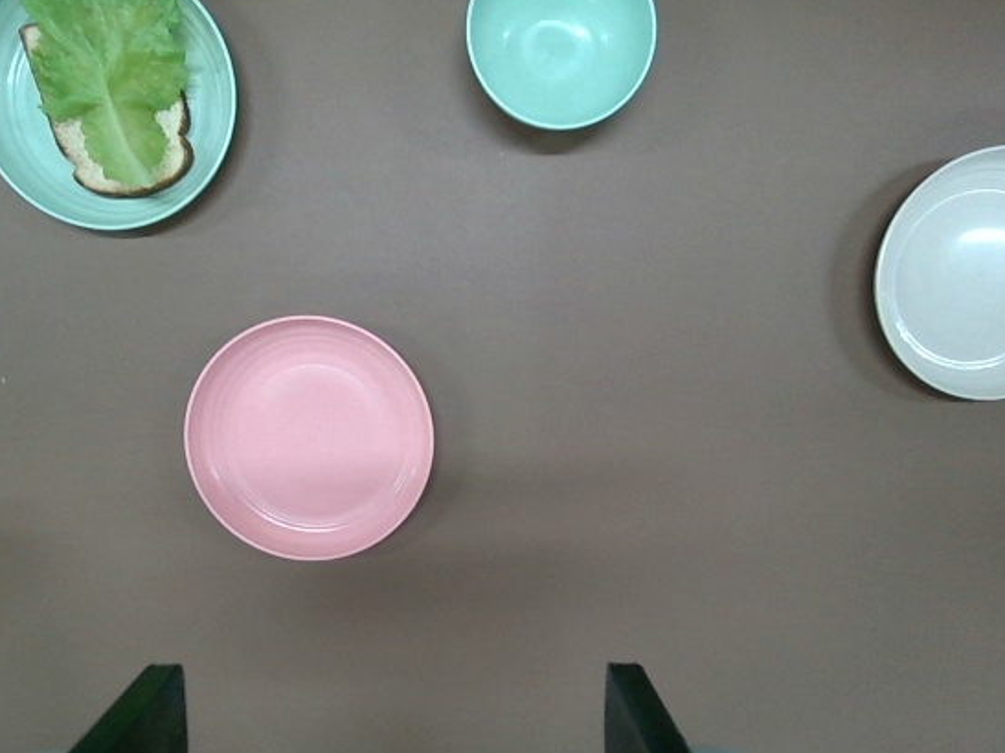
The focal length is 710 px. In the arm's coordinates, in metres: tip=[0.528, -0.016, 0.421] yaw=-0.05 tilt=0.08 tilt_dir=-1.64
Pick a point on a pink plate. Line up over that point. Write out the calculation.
Pink plate: pixel (309, 425)
Going straight down, the gripper lands at: (431, 399)
Gap right in the image ≈ -0.100 m
Gap up in the image ≈ -0.019 m
Image right, in the arm's axes = (cos(yaw), sin(yaw)) = (cos(-0.05), sin(-0.05)) = (0.999, -0.050)
Image up, in the arm's axes = (-sin(yaw), cos(yaw)) = (0.050, 0.999)
Move = gap right × image right + gap up × image up = -0.100 × (0.999, -0.050) + (-0.019) × (0.050, 0.999) = (-0.101, -0.014) m
Goal = tip + move = (0.528, -0.016) + (-0.101, -0.014) = (0.427, -0.030) m
Length of the move = √((-0.101)² + (-0.014)²) = 0.102 m
Already lined up (within 0.02 m)? 0.102 ≥ 0.02, so no
